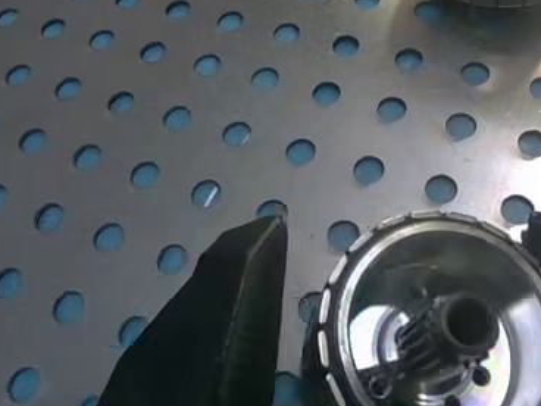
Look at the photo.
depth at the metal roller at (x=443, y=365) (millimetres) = 83
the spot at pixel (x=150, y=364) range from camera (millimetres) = 72
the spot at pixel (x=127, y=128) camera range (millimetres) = 137
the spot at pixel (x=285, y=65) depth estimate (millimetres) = 136
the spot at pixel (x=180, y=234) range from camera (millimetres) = 121
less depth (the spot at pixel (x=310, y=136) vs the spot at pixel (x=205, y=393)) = spot at pixel (x=205, y=393)
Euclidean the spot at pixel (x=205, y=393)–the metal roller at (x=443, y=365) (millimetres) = 37
